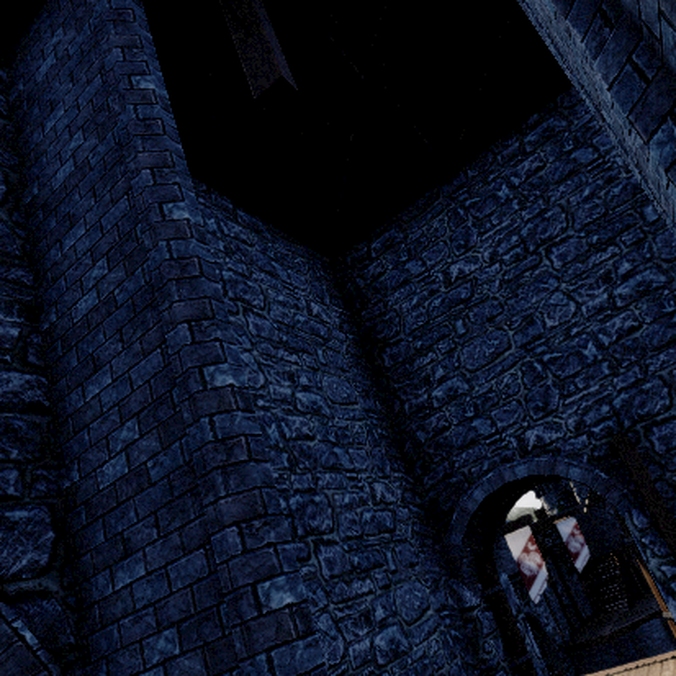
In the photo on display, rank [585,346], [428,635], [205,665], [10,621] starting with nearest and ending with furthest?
[205,665], [10,621], [428,635], [585,346]

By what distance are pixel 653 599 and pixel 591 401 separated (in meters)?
29.2

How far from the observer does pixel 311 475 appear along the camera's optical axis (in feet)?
22.8

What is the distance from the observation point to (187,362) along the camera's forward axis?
3.77 m

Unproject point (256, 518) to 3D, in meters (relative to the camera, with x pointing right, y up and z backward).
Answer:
(-0.50, -1.13, -3.23)

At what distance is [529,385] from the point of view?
8.47 metres

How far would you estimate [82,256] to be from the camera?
16.2ft

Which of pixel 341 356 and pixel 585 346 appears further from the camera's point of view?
pixel 341 356

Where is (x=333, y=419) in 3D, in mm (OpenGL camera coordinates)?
(-48, -1310, -8135)

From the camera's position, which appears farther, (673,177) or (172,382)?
(172,382)

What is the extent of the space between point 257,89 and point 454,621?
7.65 metres

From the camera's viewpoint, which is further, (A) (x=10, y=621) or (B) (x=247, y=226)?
(B) (x=247, y=226)

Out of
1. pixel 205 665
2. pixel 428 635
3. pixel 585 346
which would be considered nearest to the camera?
pixel 205 665

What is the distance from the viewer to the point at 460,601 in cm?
803

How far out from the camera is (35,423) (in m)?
4.52

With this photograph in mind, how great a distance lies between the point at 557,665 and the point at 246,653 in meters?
27.3

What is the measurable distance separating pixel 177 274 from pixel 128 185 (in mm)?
1130

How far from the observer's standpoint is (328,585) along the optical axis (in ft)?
19.7

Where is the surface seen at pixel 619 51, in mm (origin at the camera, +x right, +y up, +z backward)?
(1364, 1362, -2558)

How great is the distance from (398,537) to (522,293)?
4655 millimetres

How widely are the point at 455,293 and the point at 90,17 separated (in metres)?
6.41

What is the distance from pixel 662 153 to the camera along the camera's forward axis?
2.38 meters

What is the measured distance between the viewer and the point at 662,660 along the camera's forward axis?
773 centimetres
